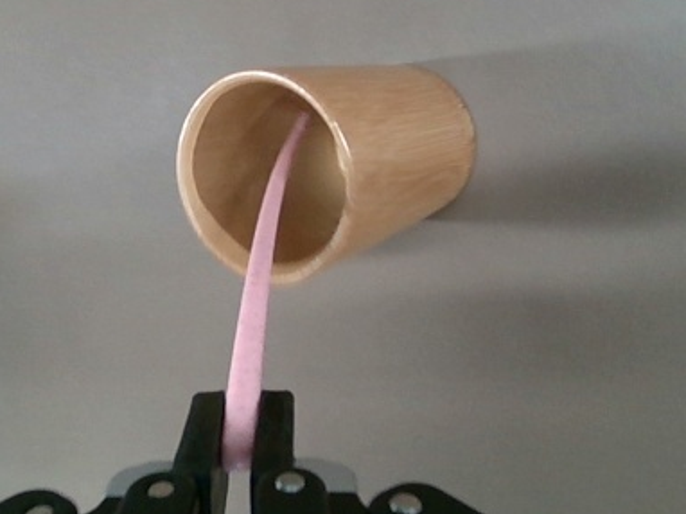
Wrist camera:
(1) Depth to the wooden cup at pixel column 385, row 155, please. Answer in millimeters.
Solution: 267mm
(2) What is the real-world size of the wooden cup at pixel column 385, row 155 at its longest, in millimeters?
Solution: 136mm
